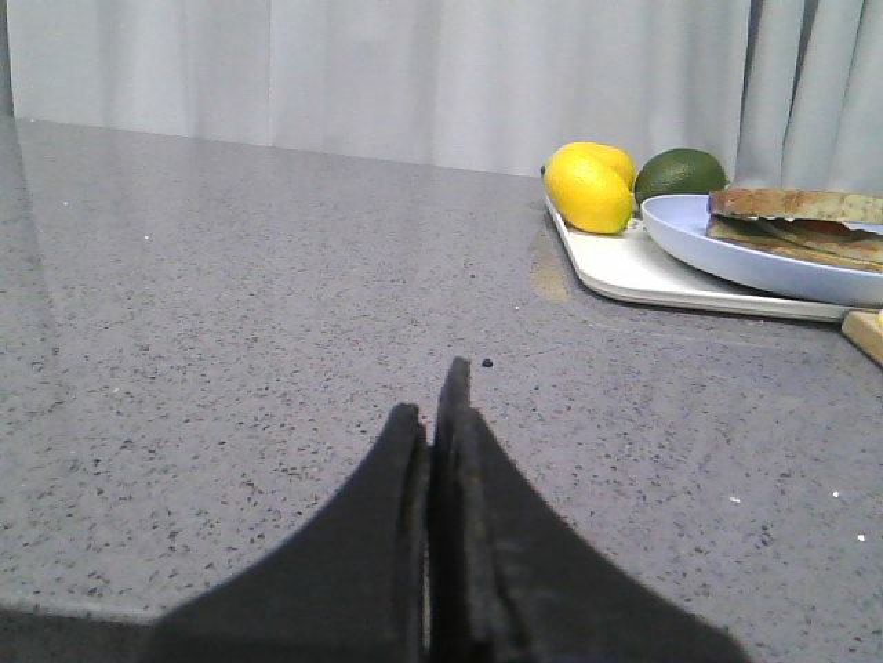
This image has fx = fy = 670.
**Question:** To head to the green fruit at (682, 169), should the plate at (792, 279) move down or up in the image?
A: down B: up
**Answer:** B

**Question:** quick one: does the whole lemon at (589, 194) move right or left to get to the plate at (792, 279)?
A: left B: right
**Answer:** B

**Question:** Compared with the tray at (624, 265), which side is the plate at (792, 279) on in the image, left or right?
A: right B: left
**Answer:** A

**Question:** Is the whole lemon thinner than 40 mm across?
A: Yes B: No
**Answer:** B

**Question:** Tell me which way the green fruit at (682, 169) should move sideways to be centred in the frame.
A: right B: left
**Answer:** B

